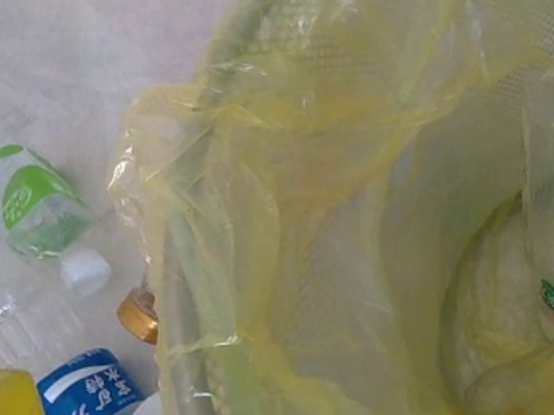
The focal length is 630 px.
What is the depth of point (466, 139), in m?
0.30
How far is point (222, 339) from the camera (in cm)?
13.7
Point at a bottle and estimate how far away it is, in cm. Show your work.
Location: (24, 197)
Edges: (17, 251), (76, 192)
Size in the image = √((76 − 17)² + (251 − 192)²) = 83 px
Real size ≈ 6.1 cm
Distance = focal length × real size ÷ size in the image = 630 × 6.1 ÷ 83 = 46.3 cm
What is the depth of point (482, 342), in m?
0.38
